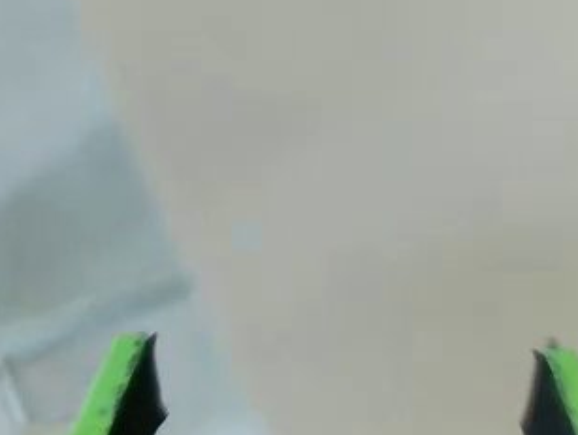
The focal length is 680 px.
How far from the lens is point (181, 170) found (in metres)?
0.50

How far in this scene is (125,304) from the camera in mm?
1794

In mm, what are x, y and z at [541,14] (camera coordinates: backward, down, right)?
(-360, -115, 144)

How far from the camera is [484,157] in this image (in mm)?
388

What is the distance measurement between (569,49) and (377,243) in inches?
6.60

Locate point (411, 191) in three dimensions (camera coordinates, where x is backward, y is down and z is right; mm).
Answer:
(-413, -16, 75)

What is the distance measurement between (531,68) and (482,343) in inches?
6.57

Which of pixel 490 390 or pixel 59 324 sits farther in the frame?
pixel 59 324

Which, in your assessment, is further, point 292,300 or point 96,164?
point 96,164

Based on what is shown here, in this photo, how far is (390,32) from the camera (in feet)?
1.33

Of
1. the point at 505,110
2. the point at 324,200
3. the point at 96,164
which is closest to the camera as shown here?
the point at 505,110

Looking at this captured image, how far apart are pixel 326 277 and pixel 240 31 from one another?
7.04 inches

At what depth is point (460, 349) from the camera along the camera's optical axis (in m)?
0.41

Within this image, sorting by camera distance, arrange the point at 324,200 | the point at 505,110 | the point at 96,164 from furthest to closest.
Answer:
the point at 96,164 → the point at 324,200 → the point at 505,110

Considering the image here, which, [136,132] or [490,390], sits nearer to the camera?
[490,390]

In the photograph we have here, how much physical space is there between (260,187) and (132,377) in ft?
1.13

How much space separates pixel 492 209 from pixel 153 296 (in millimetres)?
1437

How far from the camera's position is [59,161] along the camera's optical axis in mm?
1844

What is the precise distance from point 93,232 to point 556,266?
5.263 feet

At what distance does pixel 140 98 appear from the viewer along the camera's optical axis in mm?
511

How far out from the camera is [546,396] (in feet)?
0.42

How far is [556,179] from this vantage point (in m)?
0.37

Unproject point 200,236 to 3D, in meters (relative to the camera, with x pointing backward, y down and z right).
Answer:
(-0.498, 0.014, -0.065)
